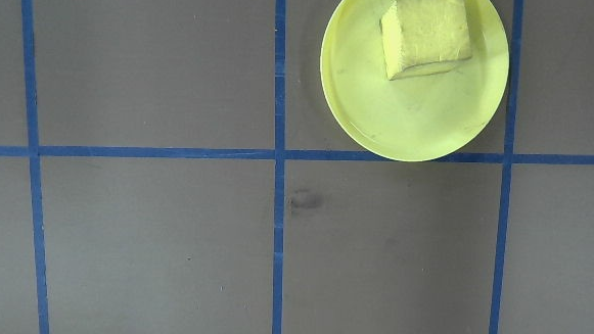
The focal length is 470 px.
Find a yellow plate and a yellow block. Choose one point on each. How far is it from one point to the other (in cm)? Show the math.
Yellow plate: at (381, 118), depth ~ 47.9 cm
Yellow block: at (426, 35), depth ~ 41.5 cm
Difference across the image ~ 6.5 cm
Depth difference = 47.9 - 41.5 = 6.4 cm
Total distance = sqrt(difference across the image**2 + depth difference**2) = sqrt(6.5**2 + 6.4**2) = 9.1 cm
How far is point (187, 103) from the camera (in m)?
0.472
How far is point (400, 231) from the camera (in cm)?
50.4
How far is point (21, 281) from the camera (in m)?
0.491
